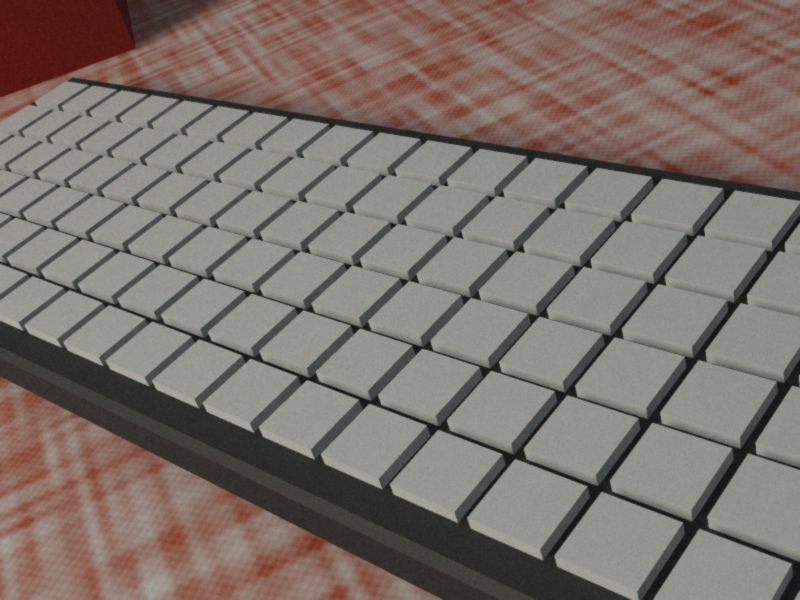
Of the two, point x=601, y=138 and point x=779, y=537, the one nearest the camera is point x=779, y=537.
The z-distance from the camera to point x=115, y=123 is thirty-eight centimetres.
The actual distance between point x=161, y=159 and point x=115, y=123 is close to four centimetres.
When point x=6, y=144 and point x=204, y=599 are compared by distance to the camera, the closer is point x=204, y=599.
Between point x=264, y=348 and point x=161, y=159, the nearer to the camera turns out to be point x=264, y=348.
Between point x=779, y=537 and point x=6, y=144, the distance is thirty-two centimetres.
From point x=264, y=348 to point x=204, y=599 it is six centimetres.
